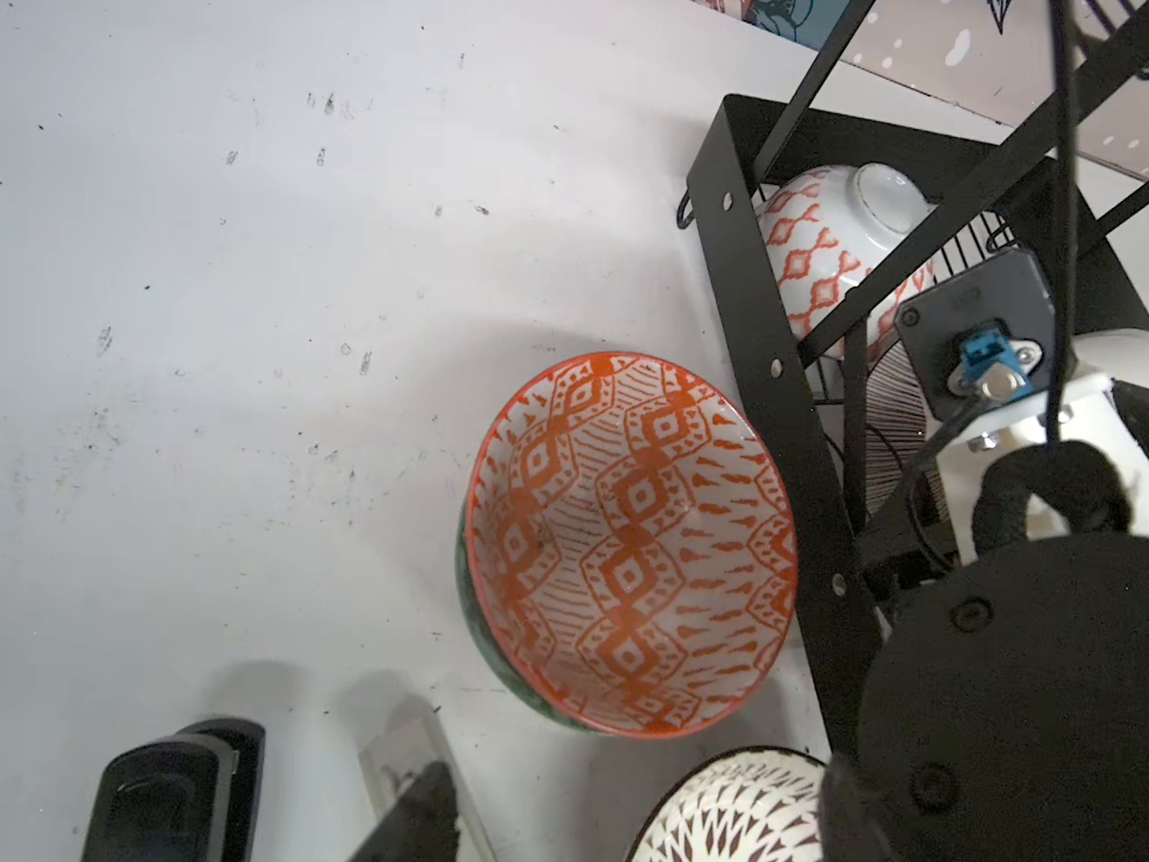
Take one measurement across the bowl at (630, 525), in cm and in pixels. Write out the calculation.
Actual span ≈ 11.5 cm
Opposite edges: (630, 353), (630, 735)
Apparent span = 735 - 353 = 382 px
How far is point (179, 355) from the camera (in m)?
0.25
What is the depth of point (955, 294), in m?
0.15
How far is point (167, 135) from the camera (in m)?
0.28
